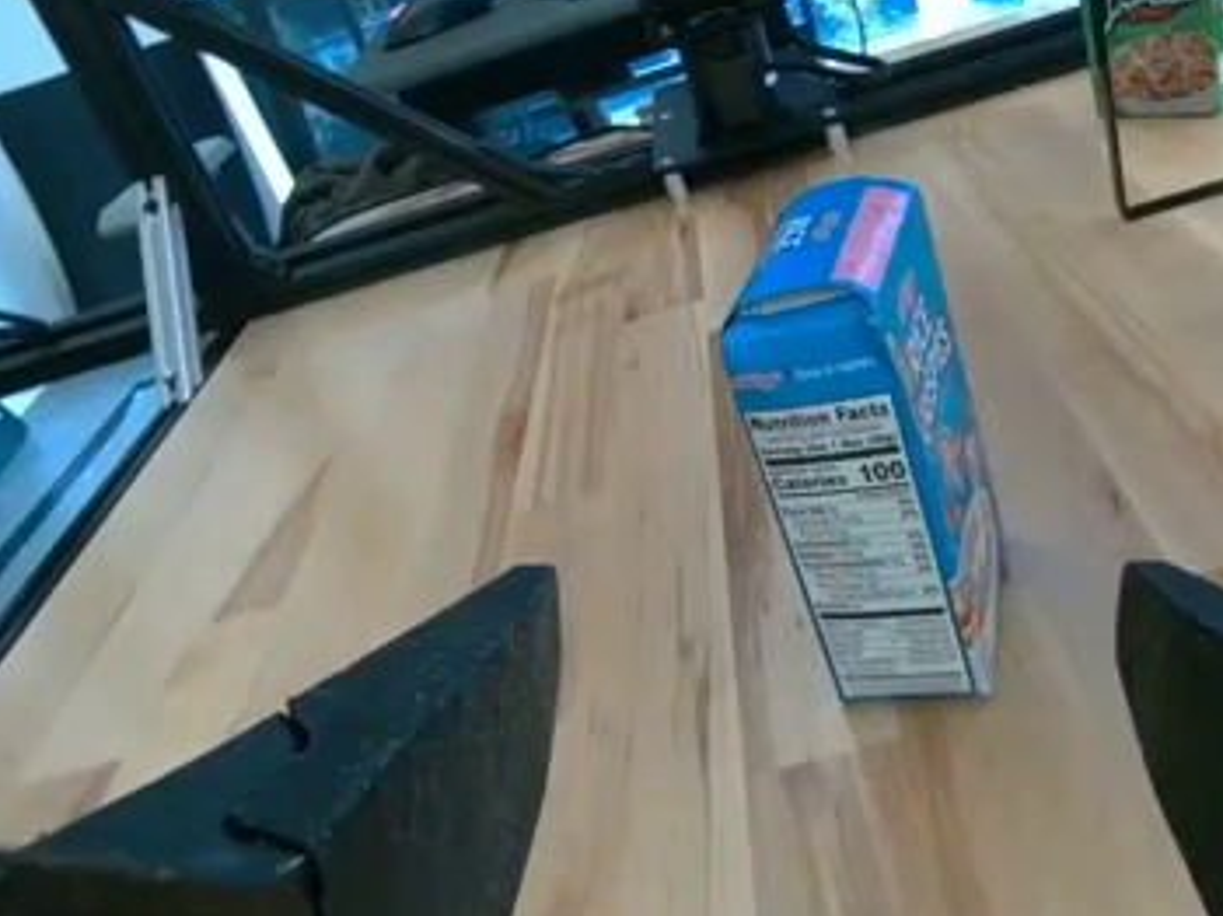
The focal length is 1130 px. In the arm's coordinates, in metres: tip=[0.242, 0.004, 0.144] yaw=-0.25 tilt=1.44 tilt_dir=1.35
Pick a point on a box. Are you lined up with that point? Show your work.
Box: pixel (871, 438)
Going straight down, the gripper lands: below the image
Offset right in the image ≈ 0.002 m
Offset up in the image ≈ 0.143 m
Image right, in the arm's axes = (cos(yaw), sin(yaw)) = (cos(-0.25), sin(-0.25)) = (0.969, -0.247)
Image up, in the arm's axes = (-sin(yaw), cos(yaw)) = (0.247, 0.969)
Move = offset right × image right + offset up × image up = 0.002 × (0.969, -0.247) + 0.143 × (0.247, 0.969) = (0.037, 0.138) m
Target = tip + move = (0.242, 0.004) + (0.037, 0.138) = (0.279, 0.142) m
Length of the move = √(0.037² + 0.138²) = 0.143 m
Lined up (within 0.02 m)? 0.143 ≥ 0.02, so no
